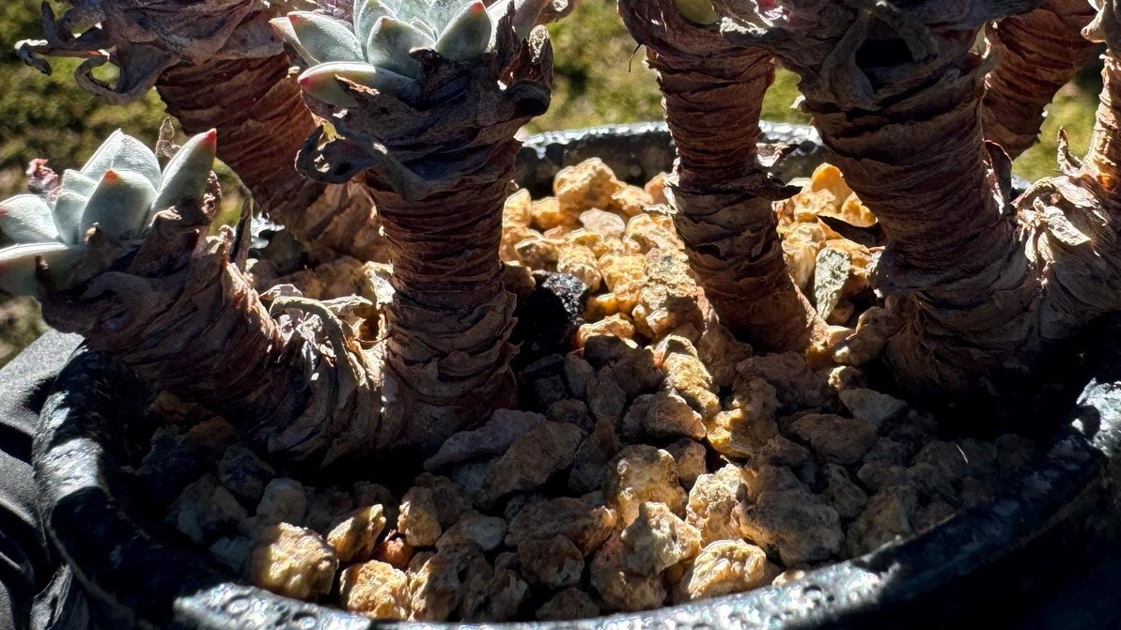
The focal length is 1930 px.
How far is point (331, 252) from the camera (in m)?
0.271
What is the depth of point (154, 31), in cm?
22.0
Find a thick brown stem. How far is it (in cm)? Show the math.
Pixel: (232, 353)
Endpoints: (50, 294), (397, 440)
Span in the image = √((397 - 50)² + (440 - 294)²) = 376 px
True span ≈ 4.2 cm
Depth = focal length × true span / span in the image = 1930 × 4.2 / 376 = 21.6 cm
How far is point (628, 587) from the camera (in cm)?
21.7
